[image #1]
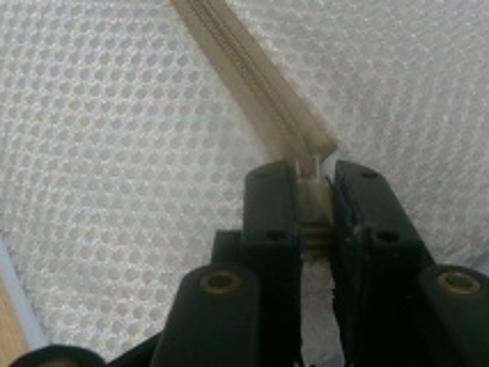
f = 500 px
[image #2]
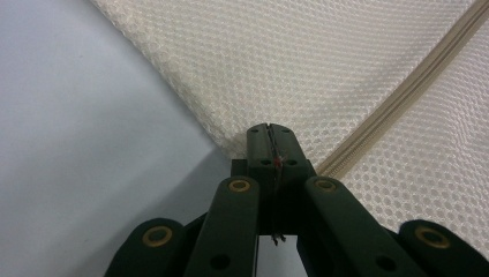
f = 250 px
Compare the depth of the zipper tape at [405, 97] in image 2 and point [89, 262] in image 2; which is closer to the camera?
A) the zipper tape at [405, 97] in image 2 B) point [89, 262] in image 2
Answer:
B) point [89, 262] in image 2
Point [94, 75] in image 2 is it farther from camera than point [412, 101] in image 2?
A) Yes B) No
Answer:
B) No
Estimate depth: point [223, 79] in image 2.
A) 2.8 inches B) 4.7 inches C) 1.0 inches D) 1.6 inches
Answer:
B) 4.7 inches
